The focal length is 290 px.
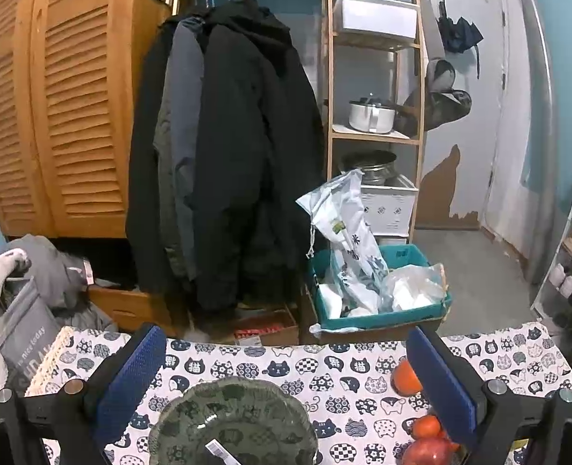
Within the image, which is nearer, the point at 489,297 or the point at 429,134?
the point at 489,297

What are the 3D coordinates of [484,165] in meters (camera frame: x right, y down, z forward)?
(1.316, -0.453, 1.577)

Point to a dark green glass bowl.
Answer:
[233,447]

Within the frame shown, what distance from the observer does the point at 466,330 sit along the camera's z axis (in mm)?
1001

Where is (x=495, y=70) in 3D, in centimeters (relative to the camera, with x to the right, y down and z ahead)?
(132.0, -103.3, 126.9)

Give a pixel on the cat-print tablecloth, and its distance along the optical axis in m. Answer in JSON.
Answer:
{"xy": [334, 371], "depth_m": 0.459}

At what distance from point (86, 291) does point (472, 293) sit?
1.67 metres

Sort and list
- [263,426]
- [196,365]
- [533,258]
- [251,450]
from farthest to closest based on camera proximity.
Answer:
[533,258] > [196,365] > [263,426] > [251,450]

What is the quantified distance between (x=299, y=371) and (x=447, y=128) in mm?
1642

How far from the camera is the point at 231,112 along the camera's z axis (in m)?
0.57

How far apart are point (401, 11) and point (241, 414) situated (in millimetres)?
995

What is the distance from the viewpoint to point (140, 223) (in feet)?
2.14

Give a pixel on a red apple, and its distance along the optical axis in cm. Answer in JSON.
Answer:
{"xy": [427, 459], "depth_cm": 26.5}

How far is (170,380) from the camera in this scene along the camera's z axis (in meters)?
0.45

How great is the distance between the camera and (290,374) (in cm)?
46.7

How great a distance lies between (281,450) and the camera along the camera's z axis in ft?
1.12

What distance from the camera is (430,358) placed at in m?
0.09

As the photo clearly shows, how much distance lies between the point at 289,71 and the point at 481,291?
1323 mm

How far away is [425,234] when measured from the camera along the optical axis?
5.654 ft

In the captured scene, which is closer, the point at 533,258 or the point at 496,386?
the point at 496,386
